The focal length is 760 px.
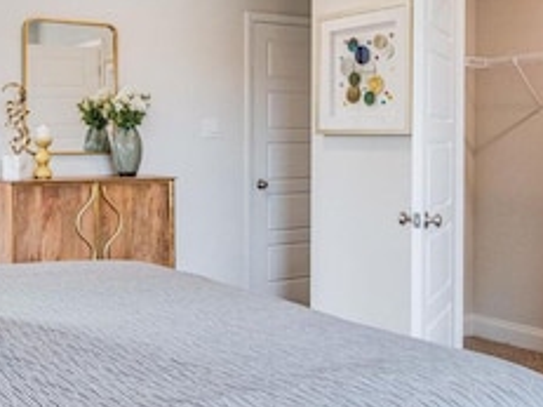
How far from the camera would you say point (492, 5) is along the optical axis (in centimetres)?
470

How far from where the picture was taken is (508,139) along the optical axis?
4.72m

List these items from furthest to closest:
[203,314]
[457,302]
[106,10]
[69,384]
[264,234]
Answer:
[264,234] > [106,10] > [457,302] > [203,314] > [69,384]

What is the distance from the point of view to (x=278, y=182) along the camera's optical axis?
532 cm

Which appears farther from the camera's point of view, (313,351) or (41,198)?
(41,198)

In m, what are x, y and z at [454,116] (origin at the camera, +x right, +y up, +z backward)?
(0.79, 0.39, -3.57)

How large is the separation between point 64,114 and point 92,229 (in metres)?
0.76

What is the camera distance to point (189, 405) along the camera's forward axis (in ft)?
4.06

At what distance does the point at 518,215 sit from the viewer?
472cm

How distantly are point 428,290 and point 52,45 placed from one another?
8.18 ft

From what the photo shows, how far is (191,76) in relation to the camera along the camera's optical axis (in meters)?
4.83

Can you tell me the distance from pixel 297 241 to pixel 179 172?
1093 millimetres

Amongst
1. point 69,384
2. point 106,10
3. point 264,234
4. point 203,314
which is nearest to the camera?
point 69,384

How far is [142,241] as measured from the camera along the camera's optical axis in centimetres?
427

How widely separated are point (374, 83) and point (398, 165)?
430mm

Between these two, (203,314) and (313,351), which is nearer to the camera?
(313,351)

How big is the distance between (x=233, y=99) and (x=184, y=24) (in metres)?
0.60

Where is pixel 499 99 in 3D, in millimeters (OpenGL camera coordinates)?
(1295, 615, -4741)

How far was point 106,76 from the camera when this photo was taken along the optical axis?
14.7 ft

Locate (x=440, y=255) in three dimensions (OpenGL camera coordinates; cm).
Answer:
(67, -20, -332)

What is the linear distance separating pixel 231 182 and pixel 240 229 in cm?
32

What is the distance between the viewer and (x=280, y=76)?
5311mm

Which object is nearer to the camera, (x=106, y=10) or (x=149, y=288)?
(x=149, y=288)
